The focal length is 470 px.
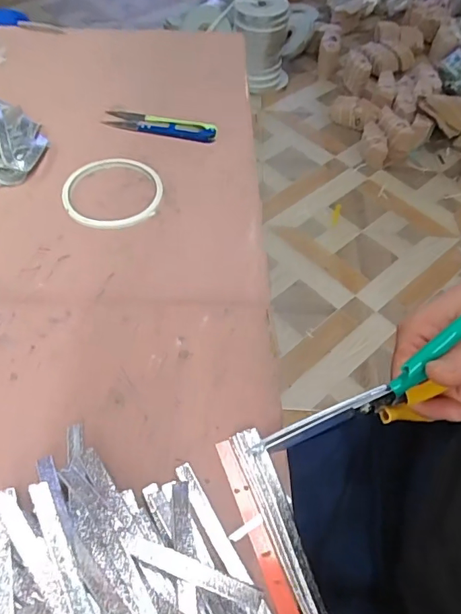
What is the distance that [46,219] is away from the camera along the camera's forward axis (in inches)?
16.04

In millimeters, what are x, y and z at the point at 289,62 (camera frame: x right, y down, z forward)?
(231, -976, 1974)

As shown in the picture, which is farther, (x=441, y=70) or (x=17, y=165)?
(x=441, y=70)

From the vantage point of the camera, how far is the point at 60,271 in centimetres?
37.4

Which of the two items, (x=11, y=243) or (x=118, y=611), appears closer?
(x=118, y=611)

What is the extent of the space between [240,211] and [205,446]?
0.784ft

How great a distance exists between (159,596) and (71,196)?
0.339m

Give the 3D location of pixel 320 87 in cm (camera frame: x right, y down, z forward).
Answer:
(35.6, -86.7, 195.7)

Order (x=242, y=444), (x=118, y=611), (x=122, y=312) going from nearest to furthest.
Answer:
(x=118, y=611), (x=242, y=444), (x=122, y=312)

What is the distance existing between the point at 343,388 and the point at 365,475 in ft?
2.458

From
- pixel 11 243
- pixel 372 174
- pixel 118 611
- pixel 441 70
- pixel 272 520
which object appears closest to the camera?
pixel 118 611

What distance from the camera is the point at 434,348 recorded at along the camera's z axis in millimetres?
265

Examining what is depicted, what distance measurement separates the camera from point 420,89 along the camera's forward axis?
5.813 ft

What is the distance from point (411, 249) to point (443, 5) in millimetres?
1356

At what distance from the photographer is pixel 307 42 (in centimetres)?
204.5

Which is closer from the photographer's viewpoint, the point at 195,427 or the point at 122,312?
the point at 195,427

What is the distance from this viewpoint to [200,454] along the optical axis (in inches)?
10.60

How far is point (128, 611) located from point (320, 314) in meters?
1.116

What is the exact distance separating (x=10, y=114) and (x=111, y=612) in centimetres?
44.6

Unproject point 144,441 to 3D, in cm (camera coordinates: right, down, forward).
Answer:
(-5.2, 8.1, 27.2)

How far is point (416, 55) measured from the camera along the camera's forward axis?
6.549ft

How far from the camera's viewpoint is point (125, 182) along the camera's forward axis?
0.448 meters

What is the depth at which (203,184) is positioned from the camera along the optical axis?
458 millimetres
